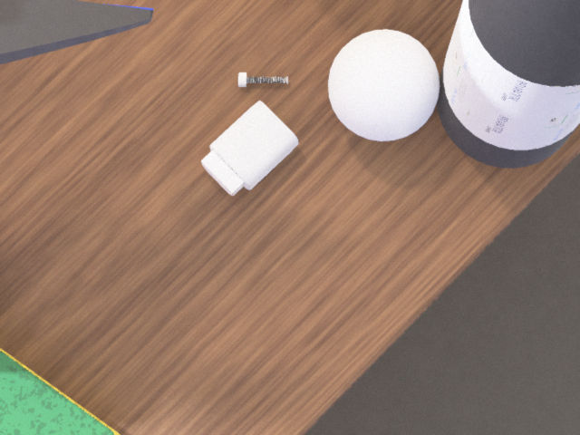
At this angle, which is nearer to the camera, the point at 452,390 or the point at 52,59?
the point at 52,59

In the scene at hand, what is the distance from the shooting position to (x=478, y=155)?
73.6 centimetres

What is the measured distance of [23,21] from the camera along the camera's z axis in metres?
0.534

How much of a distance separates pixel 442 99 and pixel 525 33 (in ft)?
0.553

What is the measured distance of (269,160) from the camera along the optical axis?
0.731 m

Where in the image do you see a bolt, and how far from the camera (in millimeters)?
(246, 80), 751 millimeters

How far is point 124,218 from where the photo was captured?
2.438 feet

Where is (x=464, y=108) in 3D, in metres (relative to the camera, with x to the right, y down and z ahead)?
(0.084, -0.053, 0.688)

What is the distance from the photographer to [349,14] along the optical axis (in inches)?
30.06

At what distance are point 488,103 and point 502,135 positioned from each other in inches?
1.49

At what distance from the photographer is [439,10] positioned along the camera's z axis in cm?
76.3

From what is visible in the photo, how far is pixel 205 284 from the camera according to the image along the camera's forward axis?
73.6cm

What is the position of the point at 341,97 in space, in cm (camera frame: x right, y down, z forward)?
(2.6, -6.0, 71.0)

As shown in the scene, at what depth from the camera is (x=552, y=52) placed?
1.841 feet

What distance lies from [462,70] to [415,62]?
0.053 meters

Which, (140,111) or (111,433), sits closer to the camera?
(111,433)

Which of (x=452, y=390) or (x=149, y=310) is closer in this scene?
(x=149, y=310)

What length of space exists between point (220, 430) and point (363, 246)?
11.9cm
